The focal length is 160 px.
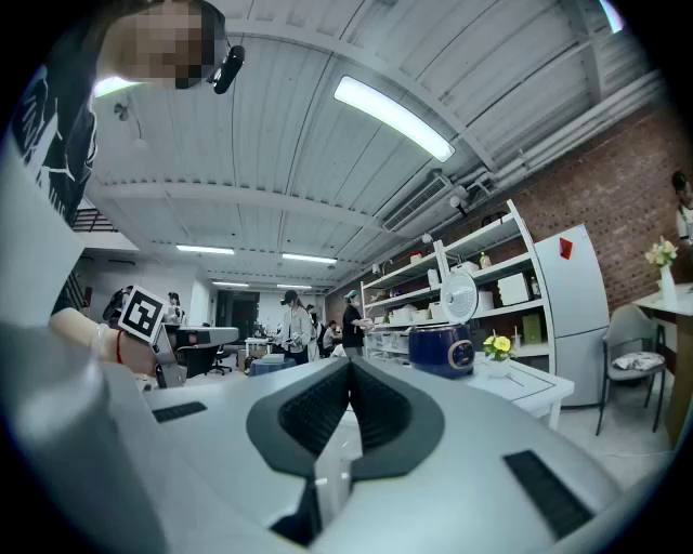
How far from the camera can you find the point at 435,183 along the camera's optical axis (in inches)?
70.16

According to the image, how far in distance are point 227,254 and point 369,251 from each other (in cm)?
365.7

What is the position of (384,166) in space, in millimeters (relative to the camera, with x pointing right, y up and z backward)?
(434, 1403, -1784)

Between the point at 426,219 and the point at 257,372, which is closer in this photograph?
the point at 257,372

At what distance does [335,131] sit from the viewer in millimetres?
1330

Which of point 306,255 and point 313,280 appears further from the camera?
point 313,280

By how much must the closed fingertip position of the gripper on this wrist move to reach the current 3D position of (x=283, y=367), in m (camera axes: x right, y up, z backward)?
(-0.698, -0.888, -1.418)

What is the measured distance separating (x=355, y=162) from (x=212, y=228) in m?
2.878

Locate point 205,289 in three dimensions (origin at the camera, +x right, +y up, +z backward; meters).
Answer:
(-4.936, -0.385, -4.482)

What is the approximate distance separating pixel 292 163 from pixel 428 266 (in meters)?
2.340

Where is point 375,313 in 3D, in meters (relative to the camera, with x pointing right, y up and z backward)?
(0.577, -0.812, -3.693)

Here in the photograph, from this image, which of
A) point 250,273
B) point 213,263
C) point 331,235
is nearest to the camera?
point 331,235

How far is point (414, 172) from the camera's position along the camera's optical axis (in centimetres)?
186.9

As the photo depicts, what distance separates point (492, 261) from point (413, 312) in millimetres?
1314

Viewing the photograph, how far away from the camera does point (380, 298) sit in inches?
124.80

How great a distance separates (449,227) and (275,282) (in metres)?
5.199

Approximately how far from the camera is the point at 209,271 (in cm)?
439.4

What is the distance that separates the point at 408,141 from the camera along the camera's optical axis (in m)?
1.436

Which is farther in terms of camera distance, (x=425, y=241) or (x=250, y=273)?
(x=250, y=273)

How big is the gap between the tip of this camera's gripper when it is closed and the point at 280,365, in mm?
1797

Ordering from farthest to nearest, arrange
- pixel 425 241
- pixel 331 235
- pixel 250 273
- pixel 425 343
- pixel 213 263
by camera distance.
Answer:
pixel 250 273, pixel 213 263, pixel 331 235, pixel 425 241, pixel 425 343

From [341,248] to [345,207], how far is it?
1.430 m

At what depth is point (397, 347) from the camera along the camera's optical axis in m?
2.392

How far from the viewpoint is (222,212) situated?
2207 millimetres

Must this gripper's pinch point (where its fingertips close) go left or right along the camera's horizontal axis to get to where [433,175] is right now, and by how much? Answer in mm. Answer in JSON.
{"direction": "right", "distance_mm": 911}

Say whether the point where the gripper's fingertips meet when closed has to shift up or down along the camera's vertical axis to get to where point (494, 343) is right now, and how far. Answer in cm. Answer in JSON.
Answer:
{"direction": "down", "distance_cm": 18.1}

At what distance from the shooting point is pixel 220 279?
468.8cm
